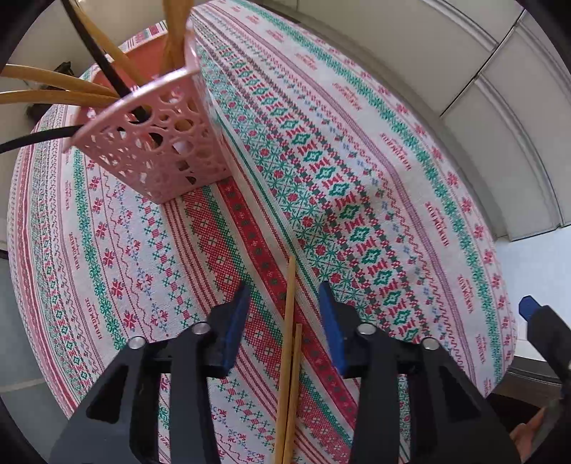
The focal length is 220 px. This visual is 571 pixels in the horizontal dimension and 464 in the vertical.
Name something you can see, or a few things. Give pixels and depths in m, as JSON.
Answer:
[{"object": "patterned tablecloth", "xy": [375, 200], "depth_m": 0.154}, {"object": "pink perforated holder", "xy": [157, 143], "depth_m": 0.093}]

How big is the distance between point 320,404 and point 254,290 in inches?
4.00

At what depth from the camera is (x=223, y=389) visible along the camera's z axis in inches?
5.01

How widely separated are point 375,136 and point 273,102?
95mm

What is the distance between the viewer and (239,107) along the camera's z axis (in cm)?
17.3

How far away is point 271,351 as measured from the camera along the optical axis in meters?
0.135

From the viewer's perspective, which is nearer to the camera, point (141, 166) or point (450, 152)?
point (141, 166)

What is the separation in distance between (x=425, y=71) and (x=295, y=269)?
65.2 centimetres

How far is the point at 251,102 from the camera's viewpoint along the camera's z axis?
0.174 metres

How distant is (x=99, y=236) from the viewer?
0.147m

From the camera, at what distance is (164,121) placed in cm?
7.9

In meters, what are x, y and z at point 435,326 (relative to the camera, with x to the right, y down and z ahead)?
(0.123, 0.076, 0.137)

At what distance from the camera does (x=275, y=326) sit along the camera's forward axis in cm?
13.8

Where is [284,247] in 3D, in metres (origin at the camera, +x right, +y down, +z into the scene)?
(-0.001, 0.009, 0.147)

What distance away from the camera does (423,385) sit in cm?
4.9

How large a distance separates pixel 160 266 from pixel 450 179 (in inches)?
10.35

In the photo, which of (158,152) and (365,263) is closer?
(158,152)

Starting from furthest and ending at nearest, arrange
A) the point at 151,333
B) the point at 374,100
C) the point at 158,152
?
1. the point at 374,100
2. the point at 151,333
3. the point at 158,152
